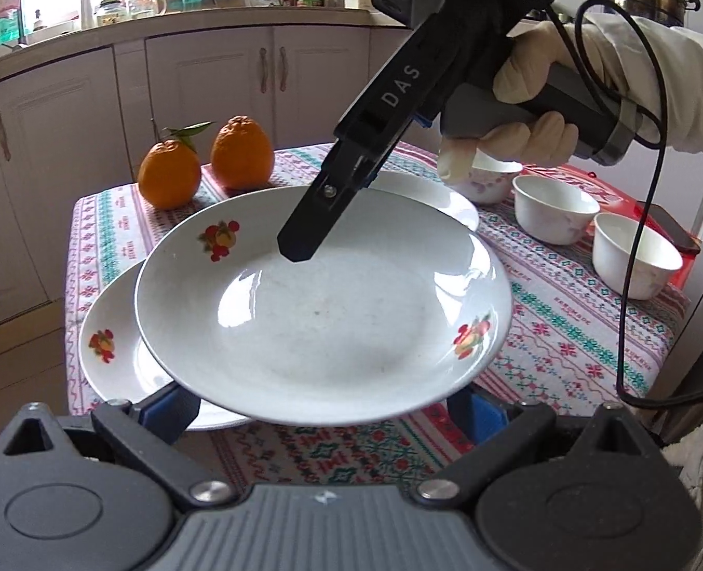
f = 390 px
The camera's distance to point (x=226, y=343) comes out to 6.5 inches.
The camera's distance to point (x=595, y=60) comes out to 6.5 inches.
The camera's distance to point (x=235, y=44) comes out to 35.8 inches.
The camera's distance to point (x=86, y=74) comes out to 27.4 inches.
The camera's distance to point (x=239, y=93) comes out to 39.5 inches.
The camera's distance to point (x=73, y=15) comes out to 33.8 inches.
The distance from the camera to point (x=156, y=179) is 15.0 inches.
